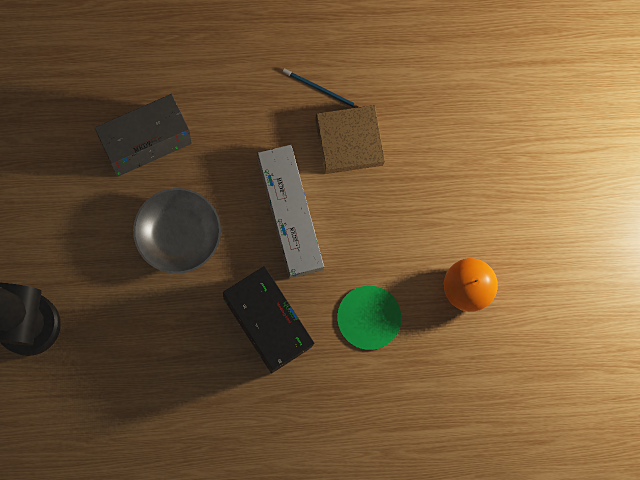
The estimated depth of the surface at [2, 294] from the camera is 141 cm.
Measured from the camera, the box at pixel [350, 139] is 170 cm away.
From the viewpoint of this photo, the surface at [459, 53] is 177 cm away.
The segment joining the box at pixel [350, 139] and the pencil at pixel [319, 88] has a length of 10 cm.
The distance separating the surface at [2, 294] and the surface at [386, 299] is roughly 56 cm.
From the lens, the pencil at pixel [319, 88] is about 174 cm away.
